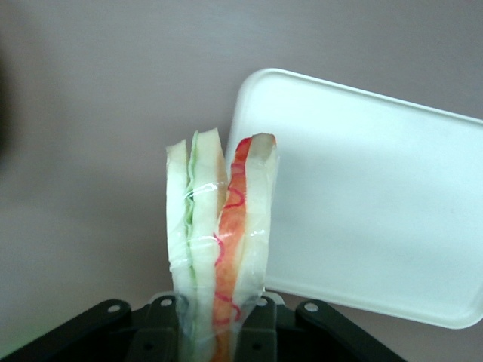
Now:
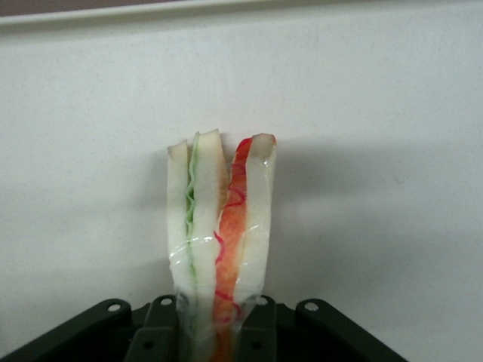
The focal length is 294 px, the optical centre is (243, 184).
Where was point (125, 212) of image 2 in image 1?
[321, 179]
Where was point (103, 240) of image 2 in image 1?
[303, 189]
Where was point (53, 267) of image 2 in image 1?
[273, 192]
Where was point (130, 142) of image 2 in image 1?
[340, 148]
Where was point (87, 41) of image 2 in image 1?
[346, 97]
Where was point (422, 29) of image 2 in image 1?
out of view
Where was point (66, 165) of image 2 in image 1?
[305, 148]
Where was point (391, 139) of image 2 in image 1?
[462, 191]
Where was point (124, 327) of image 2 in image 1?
on the gripper
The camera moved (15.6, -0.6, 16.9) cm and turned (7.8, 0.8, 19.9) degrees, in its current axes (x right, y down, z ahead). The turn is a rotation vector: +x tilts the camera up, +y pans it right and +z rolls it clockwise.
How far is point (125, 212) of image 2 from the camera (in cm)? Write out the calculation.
In image 1: (321, 179)
Lens distortion: small
With the camera's turn undone = (321, 179) rotated by (-7.8, -0.8, -19.9) degrees = (317, 193)
Parallax in x = 317 - 125 = 192 px
Pixels from centre = 317 - 243 = 74 px
Depth = (focal length × move right - pixels from centre × move ahead) / parallax = (294 × 15.6 - 74 × 16.9) / 192 = (4586.4 - 1250.6) / 192 = 3335.8 / 192 = 17.4 cm
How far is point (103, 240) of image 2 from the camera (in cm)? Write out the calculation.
In image 1: (303, 189)
Lens distortion: small
With the camera's turn undone = (303, 189) rotated by (-7.8, -0.8, -19.9) degrees = (304, 208)
Parallax in x = 304 - 103 = 201 px
Pixels from centre = 304 - 243 = 61 px
Depth = (focal length × move right - pixels from centre × move ahead) / parallax = (294 × 15.6 - 61 × 16.9) / 201 = (4586.4 - 1030.9) / 201 = 3555.5 / 201 = 17.7 cm
